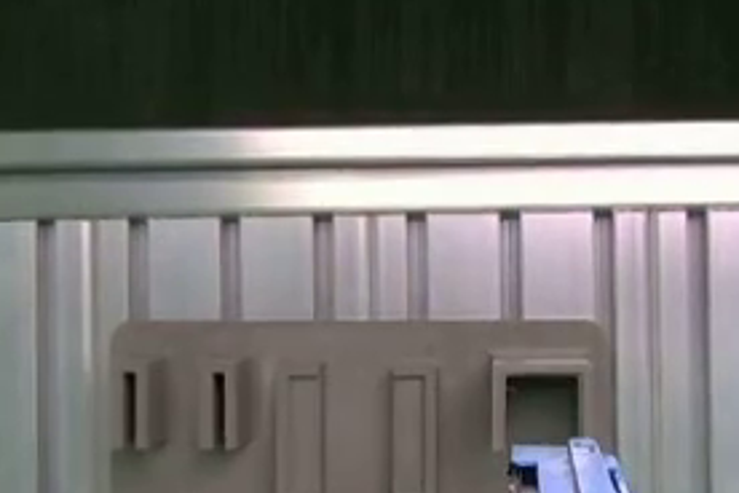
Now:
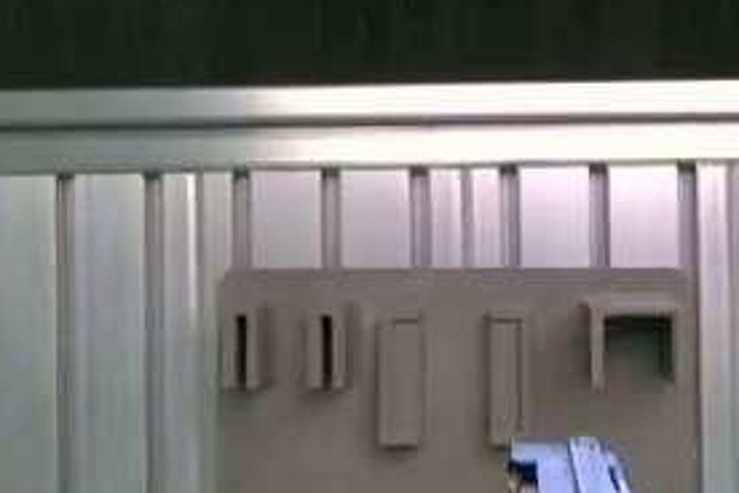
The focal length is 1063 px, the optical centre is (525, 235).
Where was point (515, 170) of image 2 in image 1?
[423, 217]
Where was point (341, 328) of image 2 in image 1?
[234, 385]
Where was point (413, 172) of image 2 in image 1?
[317, 219]
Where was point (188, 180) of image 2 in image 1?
[83, 228]
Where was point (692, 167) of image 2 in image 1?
[608, 214]
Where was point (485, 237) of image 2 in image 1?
[392, 288]
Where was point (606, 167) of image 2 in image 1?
[518, 214]
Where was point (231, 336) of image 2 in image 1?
[120, 394]
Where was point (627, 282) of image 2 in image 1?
[538, 336]
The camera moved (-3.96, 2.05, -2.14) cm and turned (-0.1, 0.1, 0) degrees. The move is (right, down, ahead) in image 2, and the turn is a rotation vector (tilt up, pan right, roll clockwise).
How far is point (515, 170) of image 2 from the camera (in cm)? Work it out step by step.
In image 1: (423, 217)
Lens distortion: small
Corrected for the turn = (423, 217) rotated by (0.1, -0.1, 0) degrees = (421, 215)
Disparity in x = 421 - 515 = -94 px
Pixels from centre = 421 - 525 = -104 px
Depth = (focal length * move right - pixels from centre * move ahead) / disparity = (1063 * (-3.96) - (-104) * (-2.14)) / (-94) = (-4209.48 - 222.56) / (-94) = -4432.04 / (-94) = 47.1 cm
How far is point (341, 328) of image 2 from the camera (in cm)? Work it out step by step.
In image 1: (234, 385)
Lens distortion: small
Corrected for the turn = (234, 385) rotated by (0.1, -0.1, 0) degrees = (232, 383)
Disparity in x = 232 - 341 = -109 px
Pixels from centre = 232 - 525 = -293 px
Depth = (focal length * move right - pixels from centre * move ahead) / disparity = (1063 * (-3.96) - (-293) * (-2.14)) / (-109) = (-4209.48 - 627.02) / (-109) = -4836.5 / (-109) = 44.4 cm
